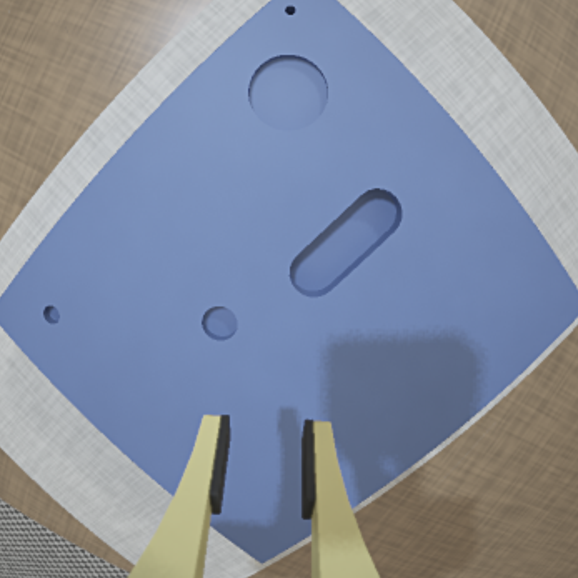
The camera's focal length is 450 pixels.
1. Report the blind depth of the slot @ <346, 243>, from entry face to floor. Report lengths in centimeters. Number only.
1.0
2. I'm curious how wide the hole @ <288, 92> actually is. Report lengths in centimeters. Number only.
2.9
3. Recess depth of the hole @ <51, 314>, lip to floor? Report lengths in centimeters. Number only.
0.5
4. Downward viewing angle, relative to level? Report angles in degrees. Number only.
77
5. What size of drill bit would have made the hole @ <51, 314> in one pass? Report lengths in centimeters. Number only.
0.8
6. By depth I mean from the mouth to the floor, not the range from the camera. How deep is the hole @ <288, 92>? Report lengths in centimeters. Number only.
0.4
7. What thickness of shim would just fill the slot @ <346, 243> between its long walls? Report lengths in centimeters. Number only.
1.8
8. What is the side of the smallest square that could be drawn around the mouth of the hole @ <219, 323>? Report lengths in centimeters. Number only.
1.4
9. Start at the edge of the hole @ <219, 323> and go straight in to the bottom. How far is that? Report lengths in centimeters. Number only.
0.5
